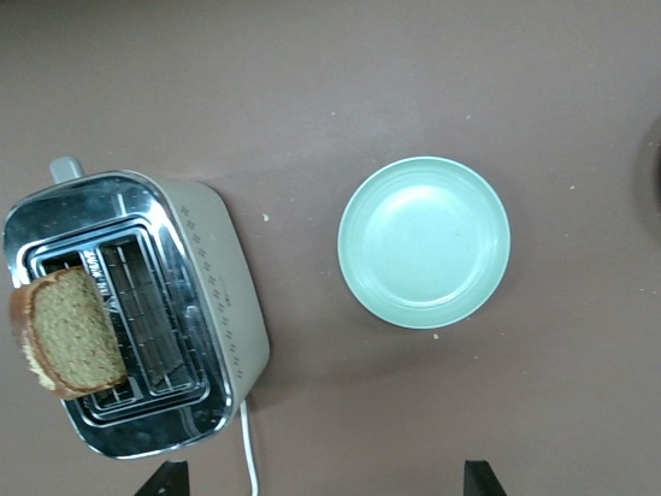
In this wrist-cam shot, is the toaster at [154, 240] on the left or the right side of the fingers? From the hand's current position, the toaster at [154, 240] is to the left.
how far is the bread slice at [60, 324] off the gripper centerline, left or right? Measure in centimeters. Measured left/right from the fingertips, the bread slice at [60, 324] sits 22.9 cm to the left.
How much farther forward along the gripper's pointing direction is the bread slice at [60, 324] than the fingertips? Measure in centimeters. In the pointing direction, the distance still to close between the jaws and the bread slice at [60, 324] is 21.0 cm.
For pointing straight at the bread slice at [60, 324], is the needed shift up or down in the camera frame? In image space, the end effector points at the bread slice at [60, 324] after moving up.
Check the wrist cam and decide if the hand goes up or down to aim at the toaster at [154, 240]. To point straight at the toaster at [154, 240], the robot's hand shifts in its camera picture up.
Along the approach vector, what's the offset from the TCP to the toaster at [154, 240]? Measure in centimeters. Depth-wise, along the approach, the toaster at [154, 240] lies in front of the fingers by 22.9 cm.
